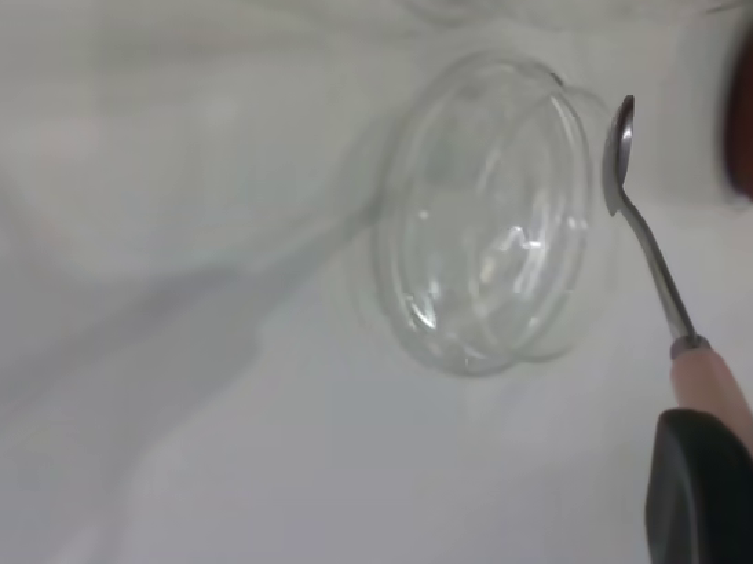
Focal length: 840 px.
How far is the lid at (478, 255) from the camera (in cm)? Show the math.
Real size ≈ 9.4 cm
Opposite edges: (462, 372), (507, 55)
Apparent size = sqrt((507 - 462)^2 + (372 - 55)^2) = 320 px
Depth = focal length * real size / apparent size = 840 * 9.4 / 320 = 24.7 cm
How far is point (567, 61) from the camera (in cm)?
26.8
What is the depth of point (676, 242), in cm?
35.0
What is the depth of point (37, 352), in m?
0.16
